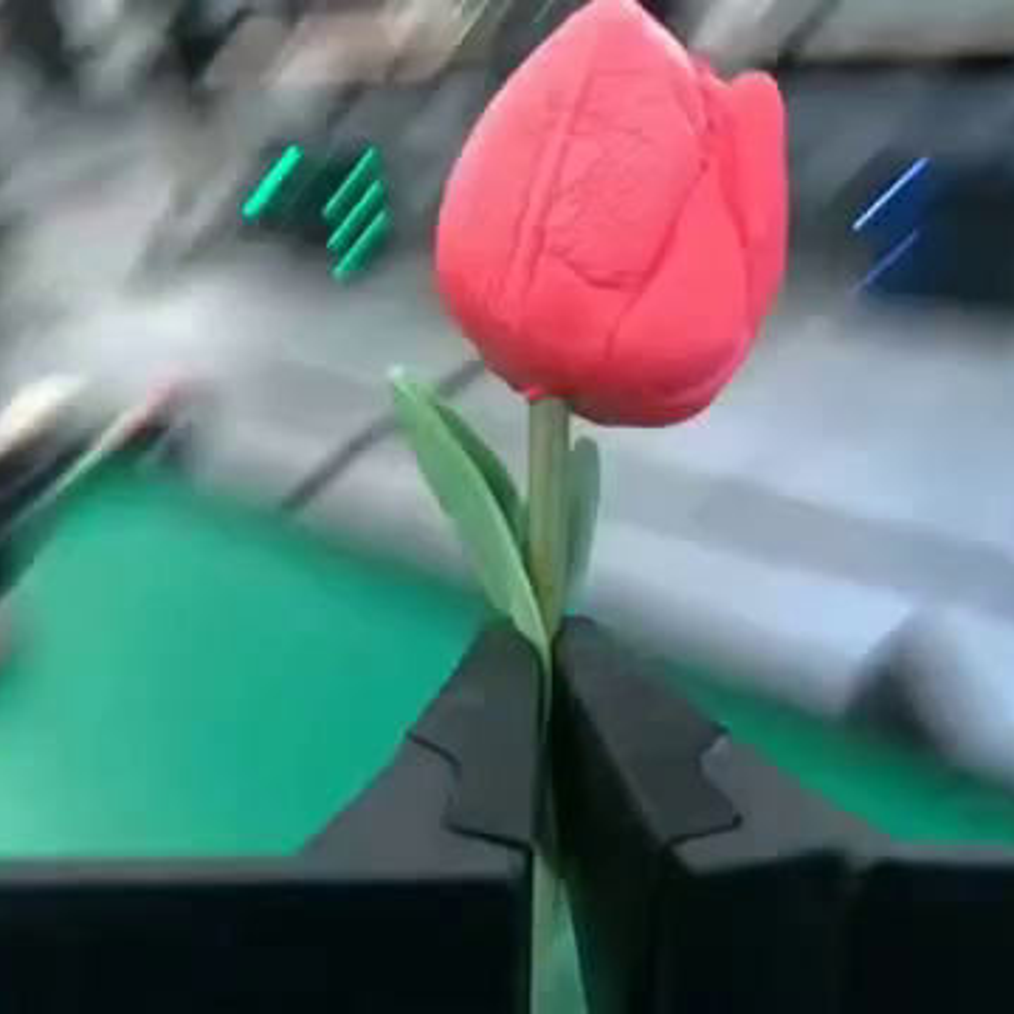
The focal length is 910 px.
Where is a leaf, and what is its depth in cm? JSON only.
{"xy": [452, 477], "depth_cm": 11.3}
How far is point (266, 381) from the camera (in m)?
2.897
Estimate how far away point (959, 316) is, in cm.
258.1
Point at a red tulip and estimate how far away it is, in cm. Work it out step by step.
Position in the image: (615, 195)
Edges: (524, 393), (706, 69)
Apparent size = √((706 − 524)² + (393 − 69)²) = 372 px
Real size ≈ 4.0 cm
Distance from the camera = focal length × real size ÷ apparent size = 910 × 4.0 ÷ 372 = 9.8 cm
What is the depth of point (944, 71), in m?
2.503
